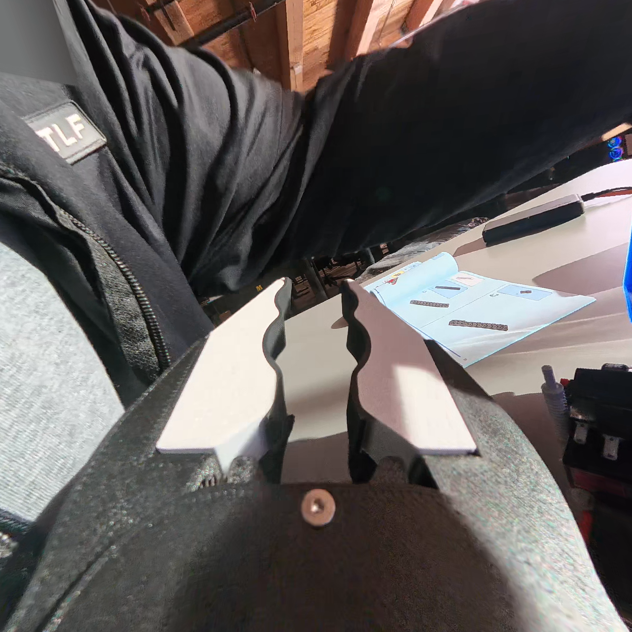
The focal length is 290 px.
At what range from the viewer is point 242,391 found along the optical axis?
77 mm

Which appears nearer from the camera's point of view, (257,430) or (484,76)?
(257,430)

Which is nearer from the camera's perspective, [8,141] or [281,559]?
[281,559]

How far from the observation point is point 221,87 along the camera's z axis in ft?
0.645

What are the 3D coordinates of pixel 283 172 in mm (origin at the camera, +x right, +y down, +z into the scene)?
(-28, -127, 251)

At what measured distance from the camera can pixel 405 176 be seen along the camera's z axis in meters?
0.177

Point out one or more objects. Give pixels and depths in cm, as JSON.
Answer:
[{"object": "white table", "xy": [314, 352], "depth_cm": 42.2}, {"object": "open instruction booklet", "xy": [488, 311], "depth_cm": 30.0}]

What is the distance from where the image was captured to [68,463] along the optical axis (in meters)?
0.124

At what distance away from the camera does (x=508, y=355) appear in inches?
9.08

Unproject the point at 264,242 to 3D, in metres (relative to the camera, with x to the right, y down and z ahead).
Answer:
(-0.042, -0.060, 0.233)

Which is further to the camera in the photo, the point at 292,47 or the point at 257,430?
the point at 292,47

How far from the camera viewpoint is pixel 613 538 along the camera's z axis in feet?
0.287

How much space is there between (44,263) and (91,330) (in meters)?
0.041

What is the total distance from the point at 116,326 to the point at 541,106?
9.23 inches

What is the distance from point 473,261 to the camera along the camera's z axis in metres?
0.443

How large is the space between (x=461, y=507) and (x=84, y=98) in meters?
0.250

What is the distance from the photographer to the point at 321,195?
0.213 meters

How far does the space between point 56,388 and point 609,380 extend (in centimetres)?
22.7
